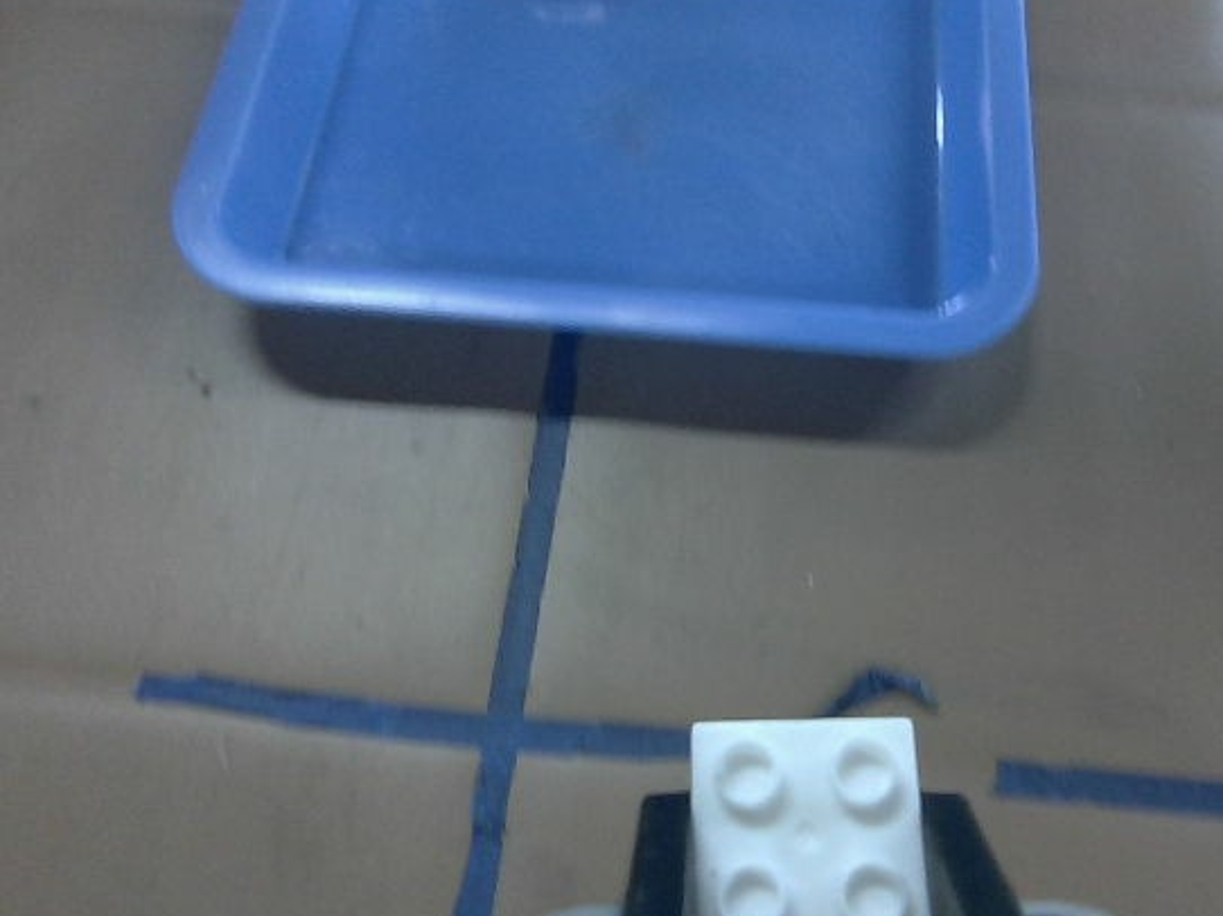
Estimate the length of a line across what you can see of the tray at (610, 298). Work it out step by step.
Actual span ≈ 26.6 cm
Edge pixels: (192, 150), (1032, 150)
Apparent span = 1032 - 192 = 840 px
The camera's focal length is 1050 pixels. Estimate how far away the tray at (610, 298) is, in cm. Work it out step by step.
Depth = focal length · actual span / apparent span = 1050 · 26.6 / 840 = 33.2 cm
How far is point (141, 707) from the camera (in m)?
0.29
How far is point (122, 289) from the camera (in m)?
0.34
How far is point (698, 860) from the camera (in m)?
0.15
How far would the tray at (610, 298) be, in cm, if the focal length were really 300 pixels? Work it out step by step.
Depth = focal length · actual span / apparent span = 300 · 26.6 / 840 = 9.5 cm
